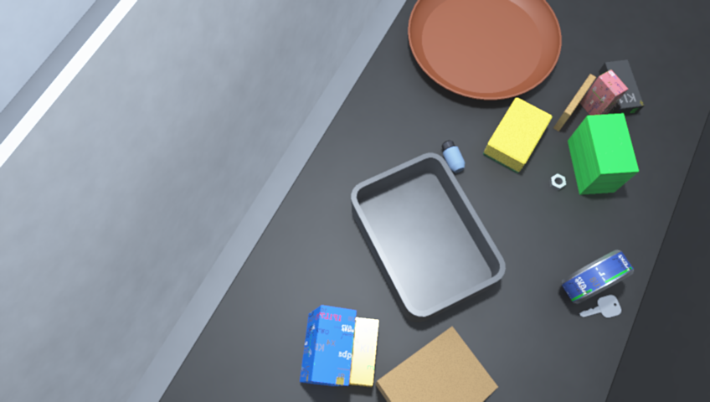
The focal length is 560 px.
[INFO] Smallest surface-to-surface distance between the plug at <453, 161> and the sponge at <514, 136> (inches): 1.4
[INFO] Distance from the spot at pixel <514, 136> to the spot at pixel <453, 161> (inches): 3.7
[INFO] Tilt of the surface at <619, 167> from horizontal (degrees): 0
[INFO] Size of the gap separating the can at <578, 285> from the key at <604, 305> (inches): 0.3
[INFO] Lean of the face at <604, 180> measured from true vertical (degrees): 0
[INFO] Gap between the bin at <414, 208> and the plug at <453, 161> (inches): 0.5
